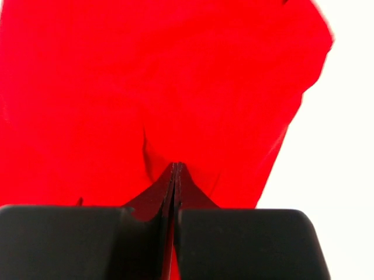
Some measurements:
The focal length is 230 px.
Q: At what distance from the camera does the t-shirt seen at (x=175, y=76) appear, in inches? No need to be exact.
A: 7 in
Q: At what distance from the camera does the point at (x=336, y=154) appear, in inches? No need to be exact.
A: 8 in
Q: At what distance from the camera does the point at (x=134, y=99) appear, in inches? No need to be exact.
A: 7 in
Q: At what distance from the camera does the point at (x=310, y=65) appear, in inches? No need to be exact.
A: 8 in
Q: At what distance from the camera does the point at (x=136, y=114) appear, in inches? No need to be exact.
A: 7 in
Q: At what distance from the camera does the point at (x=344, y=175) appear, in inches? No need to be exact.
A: 8 in
